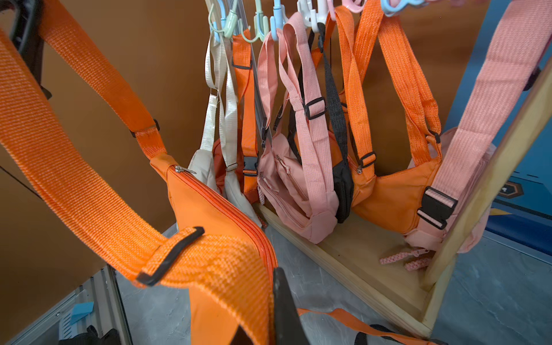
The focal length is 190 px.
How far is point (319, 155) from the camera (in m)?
0.384
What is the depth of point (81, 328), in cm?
49.4
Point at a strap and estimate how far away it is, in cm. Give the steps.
Pixel: (60, 30)
Edge pixels: (92, 87), (114, 68)
Apparent size = sqrt((114 - 92)^2 + (87 - 68)^2) = 29 px
Physical size: about 2.5 cm
Distance = focal length * physical size / apparent size = 190 * 2.5 / 29 = 16.4 cm
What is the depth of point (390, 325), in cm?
37.3
